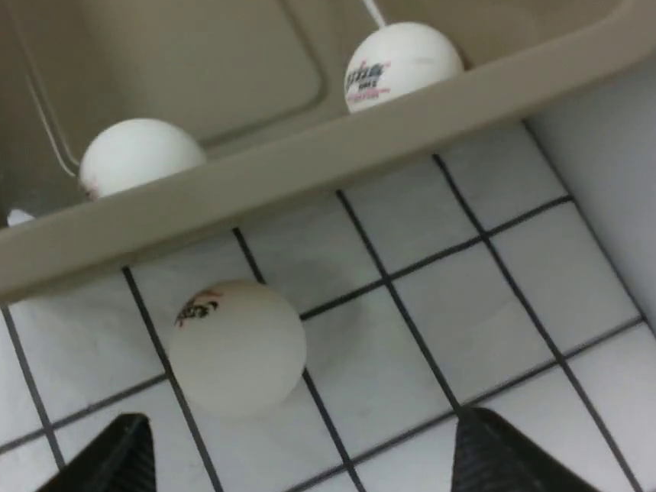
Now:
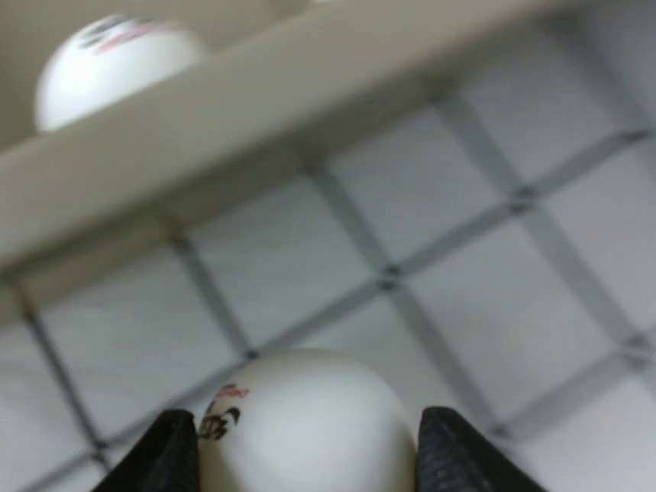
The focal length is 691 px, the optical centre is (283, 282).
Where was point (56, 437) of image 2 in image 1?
[137, 359]
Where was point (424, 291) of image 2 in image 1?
[403, 291]
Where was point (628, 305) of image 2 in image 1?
[543, 318]
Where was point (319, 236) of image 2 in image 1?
[336, 241]
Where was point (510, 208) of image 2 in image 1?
[472, 240]
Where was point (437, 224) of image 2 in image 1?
[420, 244]
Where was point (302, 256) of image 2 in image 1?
[322, 254]
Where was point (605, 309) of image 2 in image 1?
[527, 318]
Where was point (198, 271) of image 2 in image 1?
[248, 255]
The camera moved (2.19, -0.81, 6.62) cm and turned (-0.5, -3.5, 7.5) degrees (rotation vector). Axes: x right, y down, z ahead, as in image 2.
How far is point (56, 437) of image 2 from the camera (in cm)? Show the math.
Same point in image 1: (137, 359)
Lens distortion: small
Corrected for the turn = (137, 359) rotated by (0.5, 3.5, -7.5) degrees = (191, 368)
Shift in x = 191 - 56 = 135 px
Pixels from centre = 191 - 283 = -92 px
Depth = (focal length * move right - pixels from centre * move ahead) / shift = (691 * 2.19 - (-92) * 6.62) / 135 = (1513.29 - (-609.04)) / 135 = 2122.33 / 135 = 15.7 cm
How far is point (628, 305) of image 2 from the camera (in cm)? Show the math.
Same point in image 1: (543, 318)
Lens distortion: small
Corrected for the turn = (543, 318) rotated by (0.5, 3.5, -7.5) degrees = (594, 275)
Shift in x = 594 - 628 = -34 px
Pixels from centre = 594 - 283 = 311 px
Depth = (focal length * move right - pixels from centre * move ahead) / shift = (691 * 2.19 - 311 * 6.62) / (-34) = (1513.29 - 2058.82) / (-34) = -545.53 / (-34) = 16.0 cm
